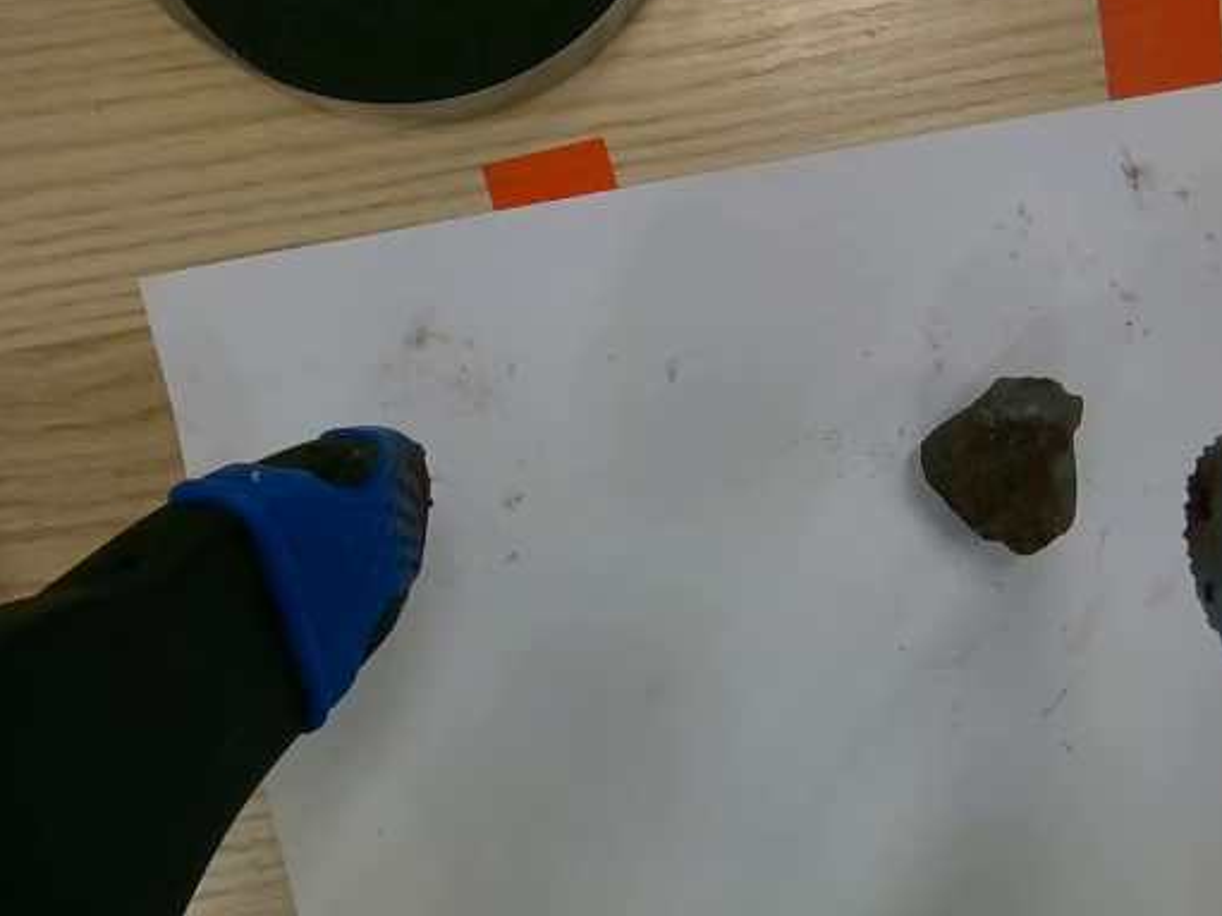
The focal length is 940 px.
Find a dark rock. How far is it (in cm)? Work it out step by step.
Position in the image: (1005, 460)
Endpoints: (961, 518), (1083, 397)
Size in the image = √((1083 - 961)² + (518 - 397)²) = 172 px
True size ≈ 2.7 cm
Distance from the camera = focal length · true size / size in the image = 940 · 2.7 / 172 = 14.8 cm
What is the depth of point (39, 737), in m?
0.061
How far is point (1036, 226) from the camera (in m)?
0.156
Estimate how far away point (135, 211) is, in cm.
14.9
